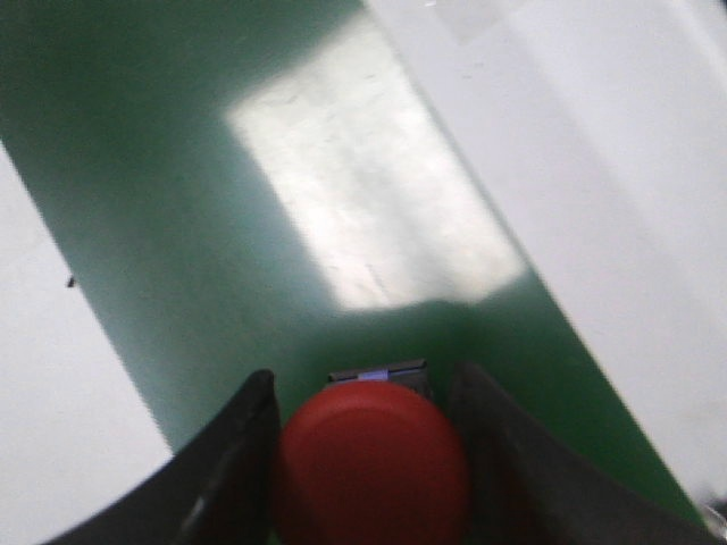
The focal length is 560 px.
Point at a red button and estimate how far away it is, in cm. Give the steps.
Location: (369, 468)
Edges: (274, 463), (466, 463)
Apparent size = 466 - 274 = 192 px
Real size ≈ 3.3 cm
Distance = focal length * real size / apparent size = 560 * 3.3 / 192 = 9.6 cm
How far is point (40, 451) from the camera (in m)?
0.275
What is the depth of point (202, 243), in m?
0.209
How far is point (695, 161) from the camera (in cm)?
27.5
